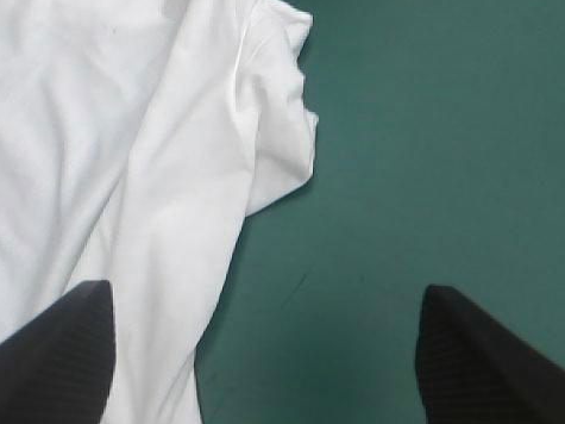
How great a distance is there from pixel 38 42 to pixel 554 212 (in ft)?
1.21

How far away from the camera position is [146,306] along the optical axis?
14.65 inches

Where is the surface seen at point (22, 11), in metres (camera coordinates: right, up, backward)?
(-0.193, 0.148, -0.423)

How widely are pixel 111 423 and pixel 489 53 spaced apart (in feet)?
1.12

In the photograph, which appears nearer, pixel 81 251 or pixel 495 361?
pixel 495 361

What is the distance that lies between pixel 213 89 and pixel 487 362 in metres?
0.34

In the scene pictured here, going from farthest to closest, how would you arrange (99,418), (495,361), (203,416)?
1. (203,416)
2. (99,418)
3. (495,361)

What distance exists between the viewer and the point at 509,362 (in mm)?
92

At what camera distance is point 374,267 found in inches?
14.80

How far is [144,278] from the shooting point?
0.38 metres

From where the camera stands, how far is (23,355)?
88mm

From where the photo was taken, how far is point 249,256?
15.01 inches

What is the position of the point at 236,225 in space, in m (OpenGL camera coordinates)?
(-0.030, -0.009, -0.380)

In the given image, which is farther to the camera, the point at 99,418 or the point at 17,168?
the point at 17,168

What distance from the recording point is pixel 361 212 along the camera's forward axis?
0.38 m

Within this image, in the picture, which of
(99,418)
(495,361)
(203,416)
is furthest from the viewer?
(203,416)

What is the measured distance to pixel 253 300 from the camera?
376mm

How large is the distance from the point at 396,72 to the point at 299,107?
72 millimetres

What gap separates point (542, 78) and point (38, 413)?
39.0 cm

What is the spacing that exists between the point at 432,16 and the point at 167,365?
29.2cm

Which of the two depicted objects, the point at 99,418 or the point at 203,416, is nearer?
the point at 99,418

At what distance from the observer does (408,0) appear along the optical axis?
412 millimetres

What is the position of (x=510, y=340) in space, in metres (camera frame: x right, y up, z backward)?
(0.037, -0.021, -0.100)
